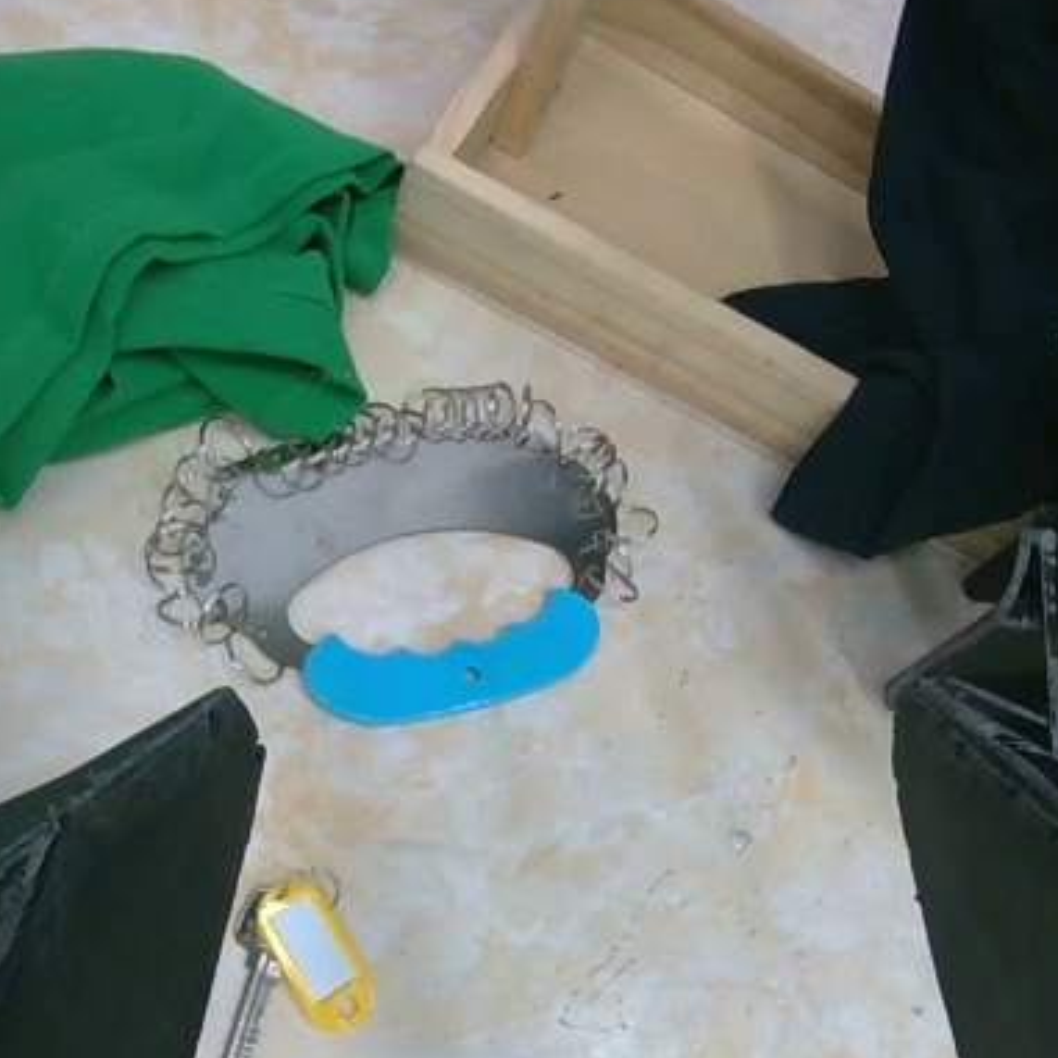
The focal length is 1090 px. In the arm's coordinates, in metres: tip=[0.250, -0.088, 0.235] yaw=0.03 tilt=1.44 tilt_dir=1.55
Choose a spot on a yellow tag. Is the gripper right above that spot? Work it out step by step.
Yellow tag: at (306, 937)
Where the gripper would land: (347, 1012)
Offset right in the image ≈ -0.015 m
Offset up in the image ≈ 0.019 m
Image right, in the arm's axes = (cos(yaw), sin(yaw)) = (cos(0.03), sin(0.03)) = (1.000, 0.030)
Image up, in the arm's axes = (-sin(yaw), cos(yaw)) = (-0.030, 1.000)
Move = offset right · image right + offset up · image up = -0.015 · (1.000, 0.030) + 0.019 · (-0.030, 1.000) = (-0.016, 0.019) m
Goal = tip + move = (0.250, -0.088) + (-0.016, 0.019) = (0.234, -0.069) m
Length of the move = √((-0.016)² + 0.019²) = 0.025 m
Lined up (within 0.02 m)? 0.025 ≥ 0.02, so no
